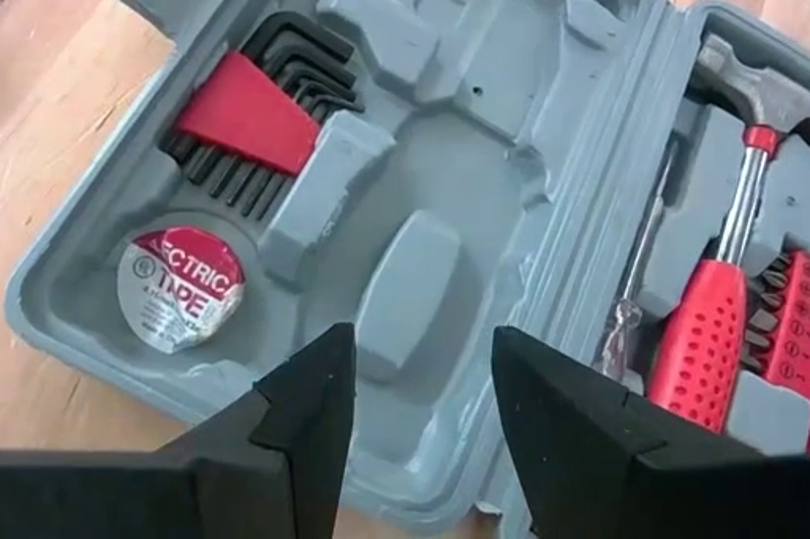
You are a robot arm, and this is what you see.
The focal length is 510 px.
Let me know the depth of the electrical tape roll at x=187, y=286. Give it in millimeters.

139 mm from the camera.

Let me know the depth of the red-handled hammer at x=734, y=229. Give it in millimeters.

168 mm from the camera.

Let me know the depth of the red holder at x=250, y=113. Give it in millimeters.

146 mm from the camera.

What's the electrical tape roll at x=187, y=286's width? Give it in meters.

Approximately 0.034 m.

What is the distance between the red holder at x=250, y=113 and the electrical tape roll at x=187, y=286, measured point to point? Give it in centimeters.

5.2 cm or so.

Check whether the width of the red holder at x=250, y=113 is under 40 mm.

yes

